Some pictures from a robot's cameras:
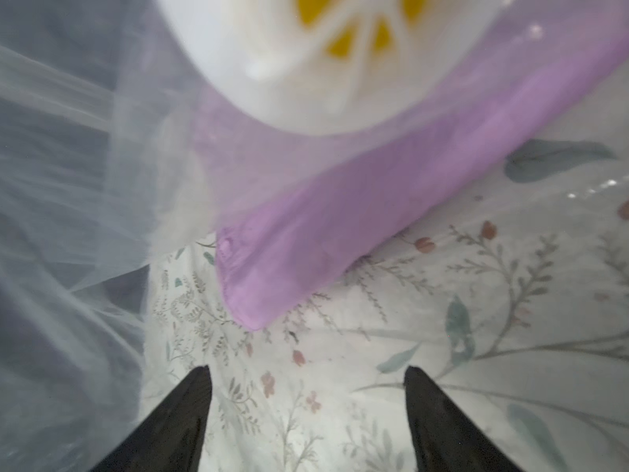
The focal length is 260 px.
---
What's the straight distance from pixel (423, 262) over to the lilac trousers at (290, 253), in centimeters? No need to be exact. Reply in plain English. Going straight from pixel (423, 262) to the lilac trousers at (290, 253) covers 7 cm.
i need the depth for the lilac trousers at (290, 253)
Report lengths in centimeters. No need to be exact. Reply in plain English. The z-distance from the camera to the lilac trousers at (290, 253) is 16 cm.
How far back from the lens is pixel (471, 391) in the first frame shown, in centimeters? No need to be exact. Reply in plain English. Pixel (471, 391) in the first frame shown appears at a camera distance of 12 cm.
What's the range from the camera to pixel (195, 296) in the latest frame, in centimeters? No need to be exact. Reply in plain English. From where the picture was taken, pixel (195, 296) in the latest frame is about 29 cm away.
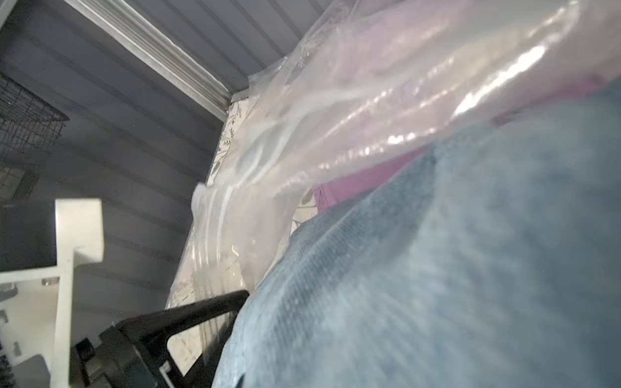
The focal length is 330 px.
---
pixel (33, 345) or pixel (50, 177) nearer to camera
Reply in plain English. From the camera's viewpoint, the closer of pixel (33, 345) and pixel (50, 177) is pixel (33, 345).
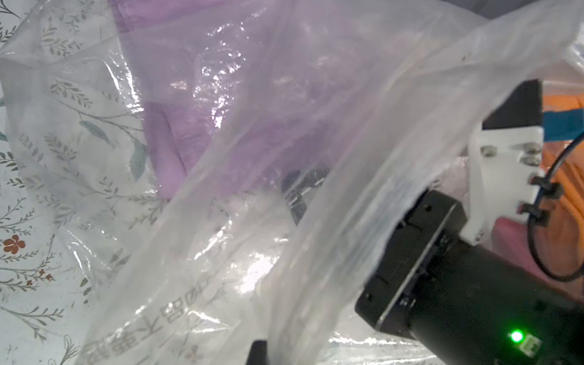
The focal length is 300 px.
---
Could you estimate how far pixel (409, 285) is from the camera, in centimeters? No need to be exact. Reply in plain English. The scene depth at pixel (409, 285) is 14 cm.
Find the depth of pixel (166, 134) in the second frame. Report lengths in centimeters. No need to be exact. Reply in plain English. In camera coordinates, pixel (166, 134) in the second frame has a depth of 63 cm.
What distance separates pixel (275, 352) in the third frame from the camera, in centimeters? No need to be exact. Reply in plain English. Pixel (275, 352) in the third frame lies at roughly 9 cm from the camera.
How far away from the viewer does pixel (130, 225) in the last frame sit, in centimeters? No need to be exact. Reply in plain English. From where the picture was taken, pixel (130, 225) in the last frame is about 25 cm away.
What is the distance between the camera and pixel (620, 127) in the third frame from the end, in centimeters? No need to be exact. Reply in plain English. The z-distance from the camera to pixel (620, 127) in the third frame from the end is 9 cm.
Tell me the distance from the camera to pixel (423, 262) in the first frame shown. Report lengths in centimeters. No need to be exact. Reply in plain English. The range from the camera to pixel (423, 262) in the first frame shown is 13 cm.
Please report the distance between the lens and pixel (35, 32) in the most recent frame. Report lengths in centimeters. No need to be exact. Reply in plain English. Pixel (35, 32) in the most recent frame appears at a camera distance of 29 cm.
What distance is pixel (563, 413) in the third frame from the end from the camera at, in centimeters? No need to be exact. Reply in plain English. In camera coordinates, pixel (563, 413) in the third frame from the end has a depth of 10 cm.
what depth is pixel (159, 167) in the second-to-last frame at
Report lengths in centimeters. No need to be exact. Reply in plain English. Pixel (159, 167) in the second-to-last frame sits 62 cm from the camera.
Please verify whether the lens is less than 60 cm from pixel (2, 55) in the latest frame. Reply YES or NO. YES
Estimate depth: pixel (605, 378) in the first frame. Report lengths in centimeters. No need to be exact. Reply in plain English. From the look of it, pixel (605, 378) in the first frame is 9 cm from the camera.
